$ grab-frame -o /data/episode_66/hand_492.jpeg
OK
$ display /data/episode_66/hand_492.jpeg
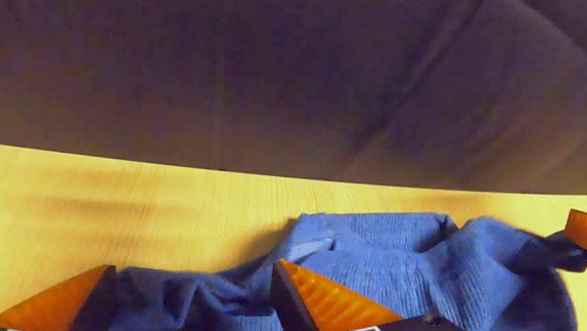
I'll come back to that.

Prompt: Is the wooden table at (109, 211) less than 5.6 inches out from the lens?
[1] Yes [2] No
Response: 2

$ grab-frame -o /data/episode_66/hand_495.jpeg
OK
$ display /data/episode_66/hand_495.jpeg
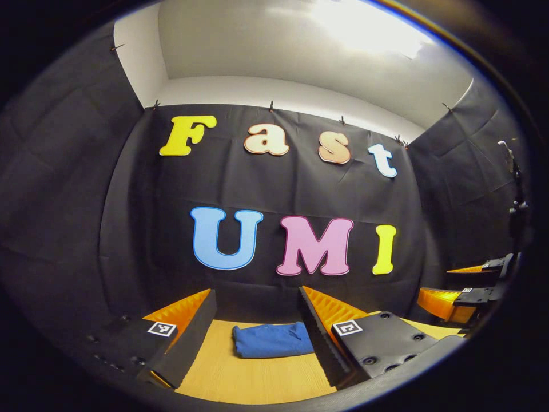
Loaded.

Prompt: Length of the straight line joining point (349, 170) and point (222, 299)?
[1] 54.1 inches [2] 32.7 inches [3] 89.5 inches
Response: 2

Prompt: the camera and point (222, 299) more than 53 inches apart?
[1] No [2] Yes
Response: 1

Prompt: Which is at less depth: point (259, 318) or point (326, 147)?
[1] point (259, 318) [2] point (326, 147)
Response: 1

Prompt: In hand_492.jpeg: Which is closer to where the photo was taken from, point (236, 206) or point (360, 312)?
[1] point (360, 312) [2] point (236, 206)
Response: 1

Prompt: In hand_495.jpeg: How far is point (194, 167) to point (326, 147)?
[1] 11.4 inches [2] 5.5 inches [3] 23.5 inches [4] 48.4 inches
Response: 3

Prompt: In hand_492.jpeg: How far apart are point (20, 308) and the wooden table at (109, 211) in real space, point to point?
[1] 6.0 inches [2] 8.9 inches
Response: 2

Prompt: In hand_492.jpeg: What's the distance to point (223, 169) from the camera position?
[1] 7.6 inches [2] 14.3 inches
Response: 2

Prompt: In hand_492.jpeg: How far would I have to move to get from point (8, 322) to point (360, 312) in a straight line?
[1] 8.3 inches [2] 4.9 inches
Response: 2

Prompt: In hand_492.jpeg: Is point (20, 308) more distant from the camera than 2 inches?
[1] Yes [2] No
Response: 1

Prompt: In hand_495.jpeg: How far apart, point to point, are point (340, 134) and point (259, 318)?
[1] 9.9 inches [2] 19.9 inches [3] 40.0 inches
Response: 3

